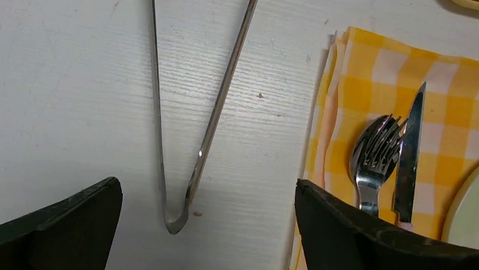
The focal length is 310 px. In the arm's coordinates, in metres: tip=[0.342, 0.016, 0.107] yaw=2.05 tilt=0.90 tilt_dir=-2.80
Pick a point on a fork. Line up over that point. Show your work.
Fork: at (380, 152)
Going straight down, the gripper lands at: (191, 173)
Gap right in the picture ≈ 0.146 m
Gap up in the picture ≈ 0.017 m
Picture right, in the arm's axes = (cos(yaw), sin(yaw)) = (cos(2.05), sin(2.05)) = (-0.461, 0.887)
Picture up, in the arm's axes = (-sin(yaw), cos(yaw)) = (-0.887, -0.461)
Move = gap right · picture right + gap up · picture up = 0.146 · (-0.461, 0.887) + 0.017 · (-0.887, -0.461) = (-0.082, 0.122) m
Goal = tip + move = (0.342, 0.016) + (-0.082, 0.122) = (0.260, 0.138) m
Length of the move = √((-0.082)² + 0.122²) = 0.147 m
Lined up already (within 0.02 m)? 0.147 ≥ 0.02, so no
